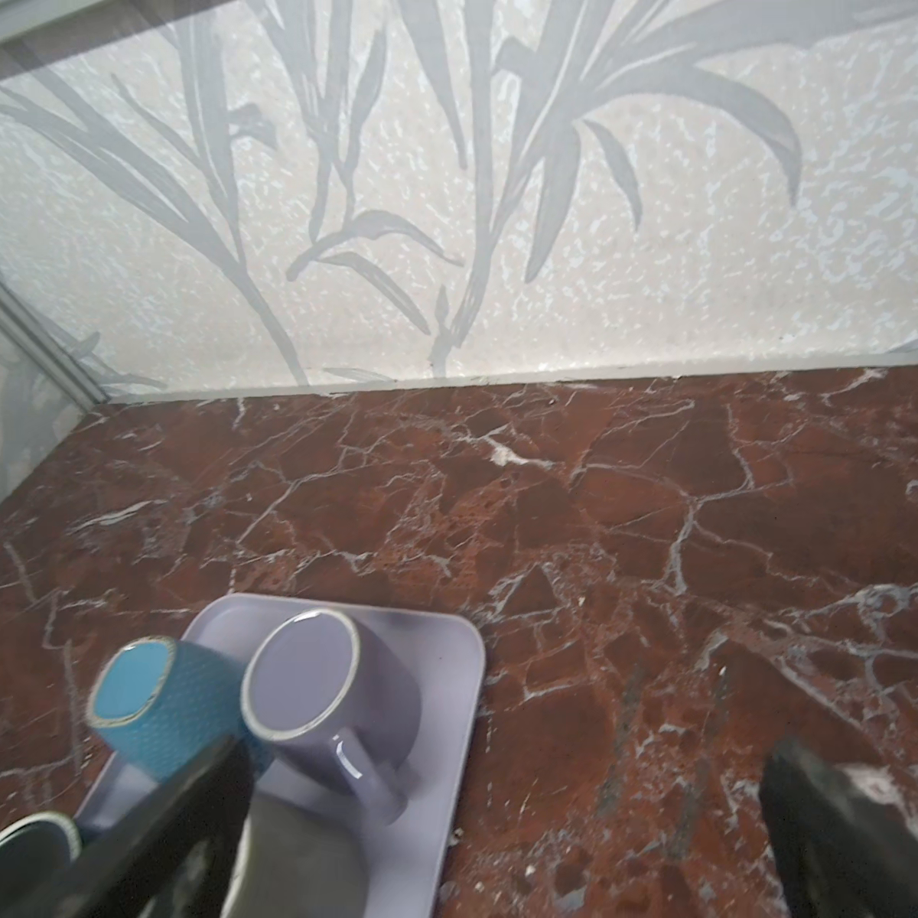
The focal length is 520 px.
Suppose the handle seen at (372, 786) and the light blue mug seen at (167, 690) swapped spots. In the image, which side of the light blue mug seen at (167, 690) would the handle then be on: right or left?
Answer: left
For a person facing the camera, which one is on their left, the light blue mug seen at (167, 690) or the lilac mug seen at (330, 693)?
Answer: the lilac mug
